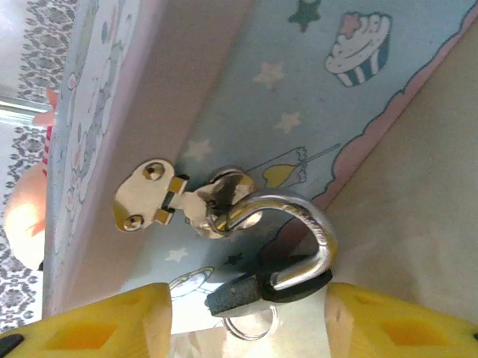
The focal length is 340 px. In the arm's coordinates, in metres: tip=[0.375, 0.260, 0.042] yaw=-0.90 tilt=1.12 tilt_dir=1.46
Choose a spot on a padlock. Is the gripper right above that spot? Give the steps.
Padlock: at (282, 282)
Going straight down, the gripper lands at: (262, 299)
Offset right in the picture: about 0.006 m
Offset up in the picture: about 0.004 m
Picture right, in the arm's axes = (cos(yaw), sin(yaw)) = (cos(-0.90), sin(-0.90)) = (0.622, -0.783)
Picture up, in the arm's axes = (-sin(yaw), cos(yaw)) = (0.783, 0.622)
Move = offset right * picture right + offset up * picture up = 0.006 * (0.622, -0.783) + 0.004 * (0.783, 0.622) = (0.007, -0.002) m
New position = tip + move = (0.375, 0.260) + (0.007, -0.002) = (0.382, 0.258) m
Distance to move = sqrt(0.007^2 + (-0.002)^2) = 0.007 m
Lined up (within 0.02 m)? 0.007 < 0.02, so yes
